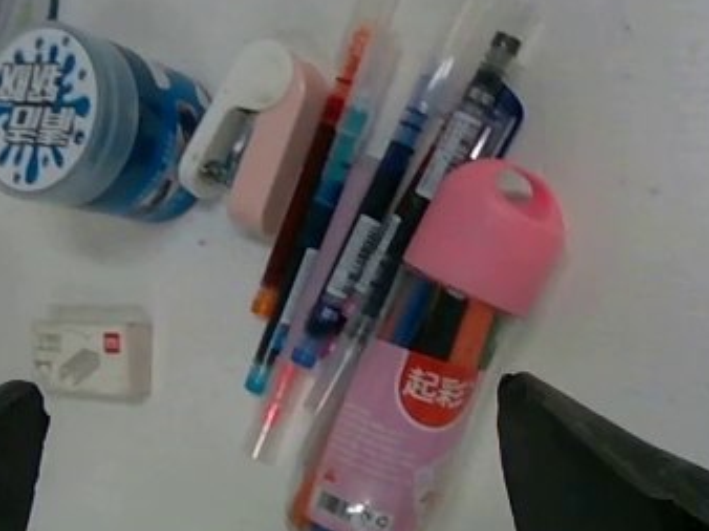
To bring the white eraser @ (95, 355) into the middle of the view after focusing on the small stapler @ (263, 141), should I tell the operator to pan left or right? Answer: left
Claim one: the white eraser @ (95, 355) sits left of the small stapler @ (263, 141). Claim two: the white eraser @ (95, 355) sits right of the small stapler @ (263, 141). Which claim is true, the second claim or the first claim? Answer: the first claim
